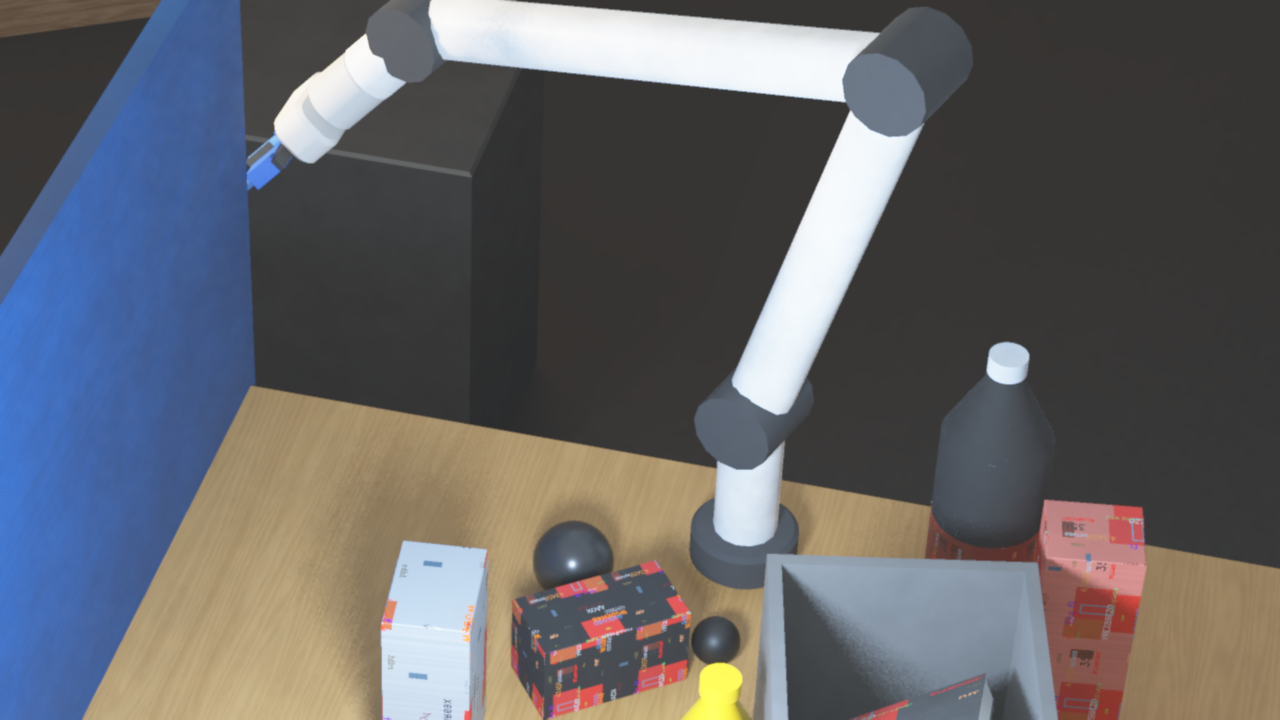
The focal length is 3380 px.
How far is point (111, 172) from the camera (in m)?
2.48
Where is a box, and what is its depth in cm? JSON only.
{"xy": [436, 634], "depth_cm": 248.8}
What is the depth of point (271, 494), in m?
2.85
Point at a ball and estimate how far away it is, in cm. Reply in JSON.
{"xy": [715, 640], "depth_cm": 268.5}
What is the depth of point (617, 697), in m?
2.67
